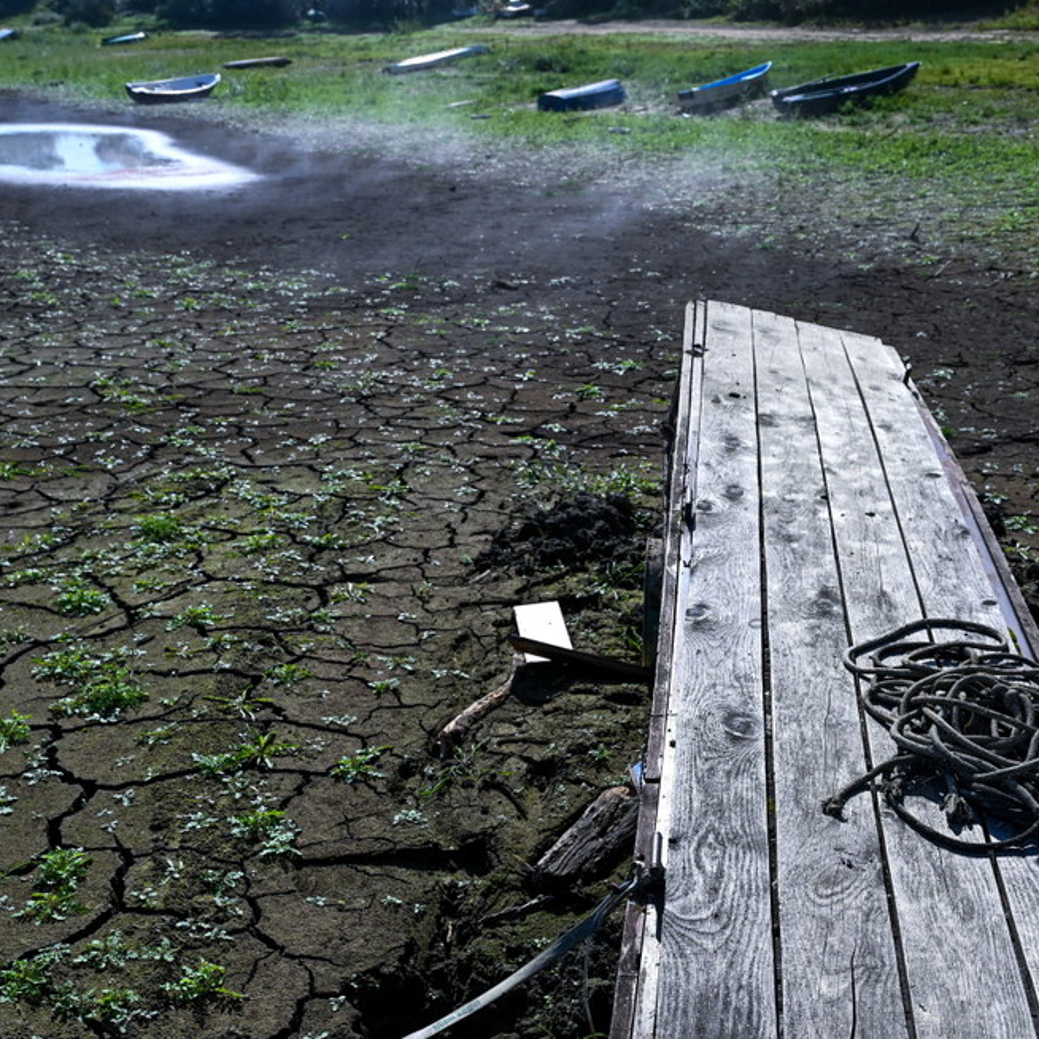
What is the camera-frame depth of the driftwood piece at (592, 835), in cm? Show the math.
Opposite edges: (632, 787), (540, 885)
Physical size parallel to the image plane ≈ 36.6 cm
Apparent size = sqrt((632 - 540)^2 + (885 - 787)^2) = 134 px
Focal length ≈ 1350 px
Depth = focal length * physical size / apparent size = 1350 * 36.6 / 134 = 368.7 cm
